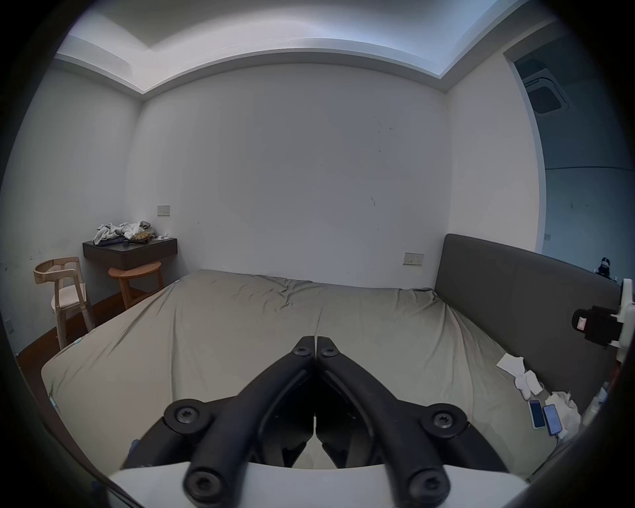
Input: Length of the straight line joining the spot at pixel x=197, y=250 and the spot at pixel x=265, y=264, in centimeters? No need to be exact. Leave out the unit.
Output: 62
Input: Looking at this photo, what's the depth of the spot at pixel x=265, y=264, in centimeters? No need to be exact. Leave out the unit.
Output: 139
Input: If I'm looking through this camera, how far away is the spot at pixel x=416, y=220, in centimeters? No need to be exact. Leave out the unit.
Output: 130
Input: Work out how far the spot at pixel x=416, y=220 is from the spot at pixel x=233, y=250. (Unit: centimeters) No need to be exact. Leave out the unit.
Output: 143
